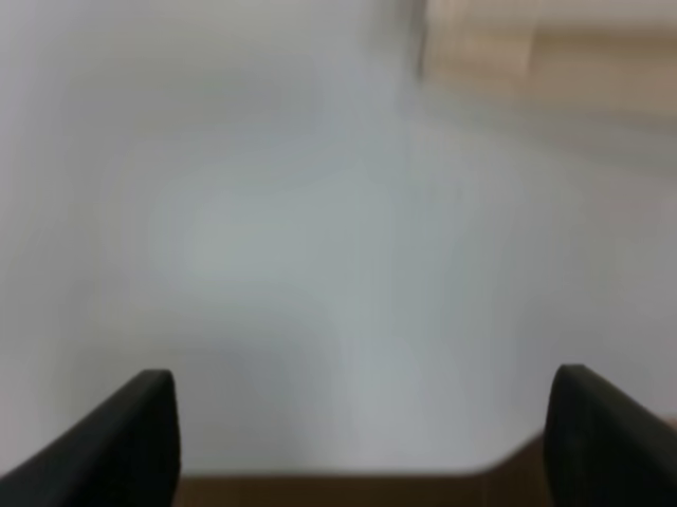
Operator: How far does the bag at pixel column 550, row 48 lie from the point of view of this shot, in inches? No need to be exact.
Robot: 13 in
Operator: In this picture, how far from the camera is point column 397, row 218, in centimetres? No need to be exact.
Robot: 34 cm
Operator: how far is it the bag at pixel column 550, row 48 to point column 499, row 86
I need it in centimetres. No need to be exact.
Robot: 3 cm
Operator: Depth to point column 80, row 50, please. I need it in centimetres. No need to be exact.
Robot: 35 cm
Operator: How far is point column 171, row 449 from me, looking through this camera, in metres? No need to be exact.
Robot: 0.12 m
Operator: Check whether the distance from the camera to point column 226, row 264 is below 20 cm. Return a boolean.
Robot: False
